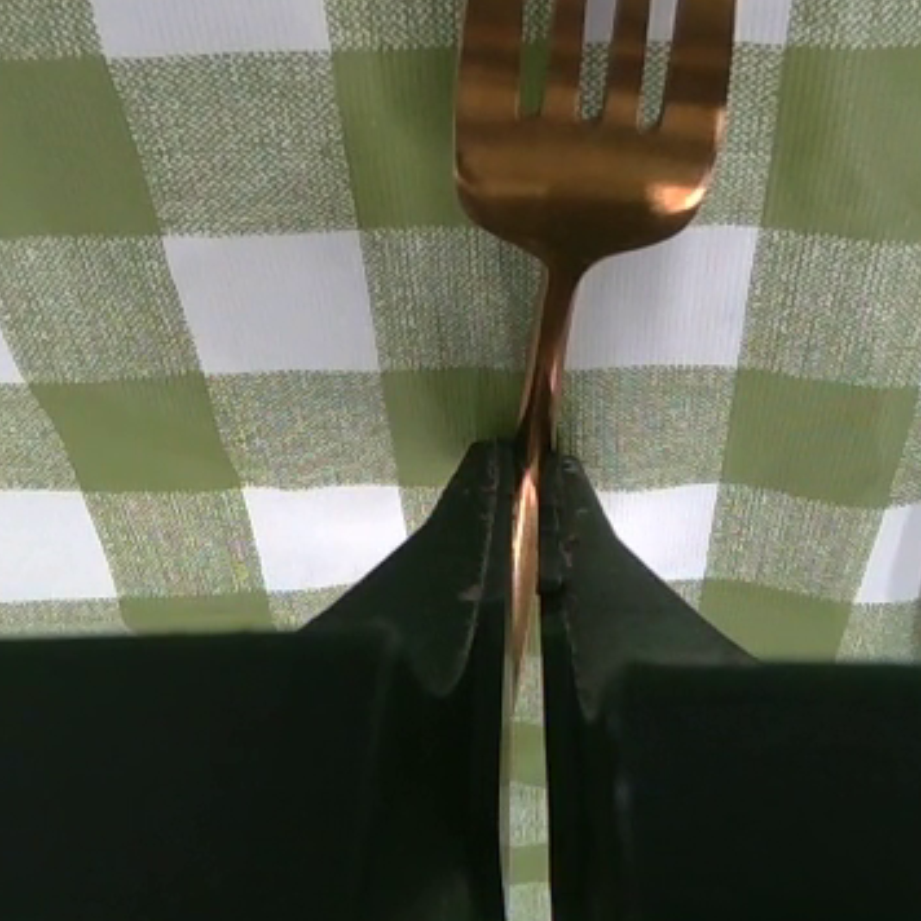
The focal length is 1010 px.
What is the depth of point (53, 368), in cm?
14.2
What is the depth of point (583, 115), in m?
0.116
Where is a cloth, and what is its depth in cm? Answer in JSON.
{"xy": [117, 322], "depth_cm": 13.6}
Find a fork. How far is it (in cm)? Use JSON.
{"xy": [573, 184], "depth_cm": 11.5}
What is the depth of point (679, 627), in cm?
8.3
